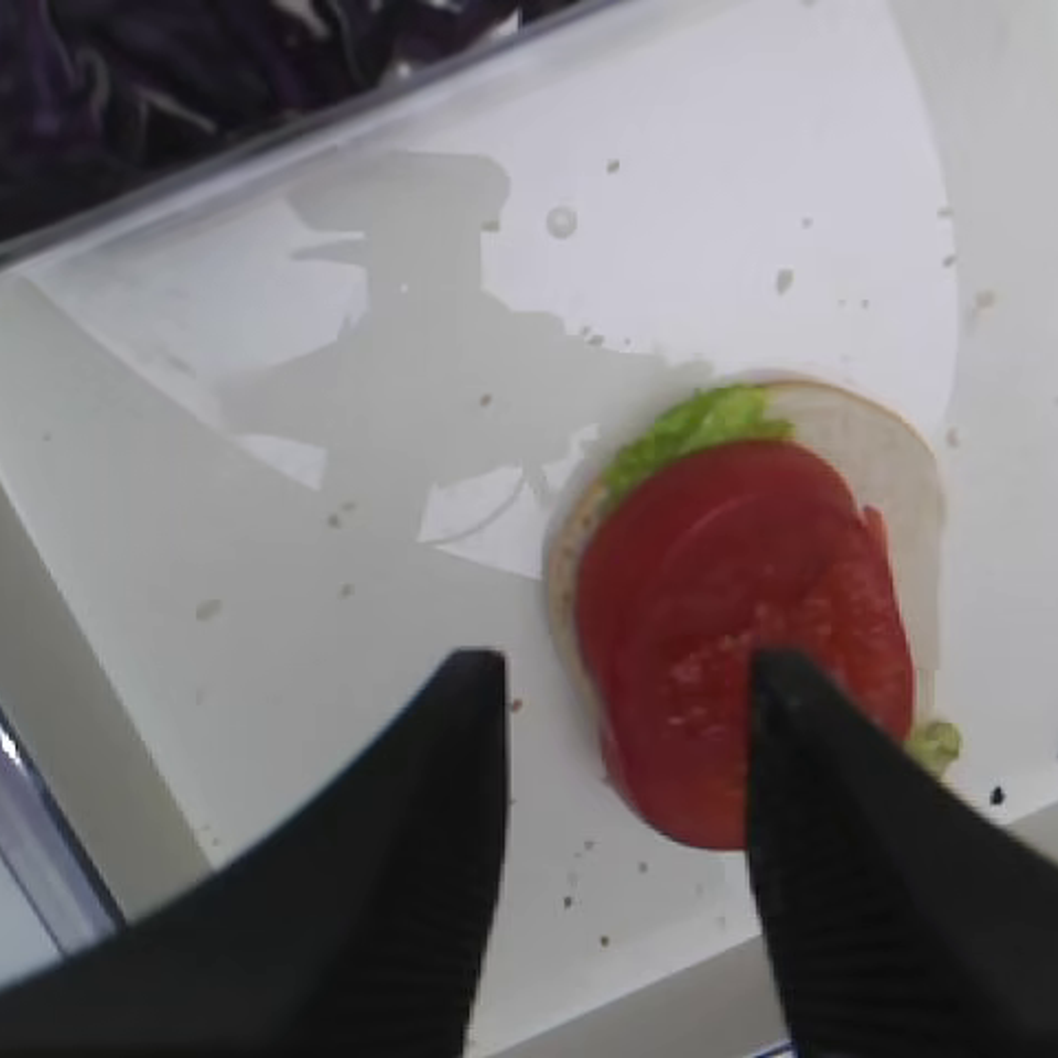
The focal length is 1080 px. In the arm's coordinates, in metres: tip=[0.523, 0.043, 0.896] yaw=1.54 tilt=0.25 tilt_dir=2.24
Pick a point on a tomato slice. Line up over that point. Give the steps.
Tomato slice: pixel (715, 571)
Where the gripper would land: (523, 505)
Offset right in the picture: about 0.032 m
Offset up in the picture: about -0.007 m
Picture right, in the arm's axes = (cos(yaw), sin(yaw)) = (cos(1.54), sin(1.54)) = (0.031, 1.000)
Picture up, in the arm's axes = (-sin(yaw), cos(yaw)) = (-1.000, 0.031)
Move = offset right * picture right + offset up * picture up = 0.032 * (0.031, 1.000) + (-0.007) * (-1.000, 0.031) = (0.008, 0.032) m
Target = tip + move = (0.523, 0.043) + (0.008, 0.032) = (0.531, 0.075) m
Length of the move = sqrt(0.008^2 + 0.032^2) = 0.033 m
Already lined up (within 0.02 m)? 0.033 >= 0.02, so no
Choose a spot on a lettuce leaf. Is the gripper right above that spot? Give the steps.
Lettuce leaf: pixel (715, 417)
Where the gripper would land: (523, 505)
Offset right in the picture: about 0.035 m
Offset up in the picture: about 0.020 m
Picture right, in the arm's axes = (cos(yaw), sin(yaw)) = (cos(1.54), sin(1.54)) = (0.031, 1.000)
Picture up, in the arm's axes = (-sin(yaw), cos(yaw)) = (-1.000, 0.031)
Move = offset right * picture right + offset up * picture up = 0.035 * (0.031, 1.000) + 0.020 * (-1.000, 0.031) = (-0.019, 0.036) m
Target = tip + move = (0.523, 0.043) + (-0.019, 0.036) = (0.504, 0.079) m
Length of the move = sqrt((-0.019)^2 + 0.036^2) = 0.041 m
Lined up (within 0.02 m)? 0.041 >= 0.02, so no
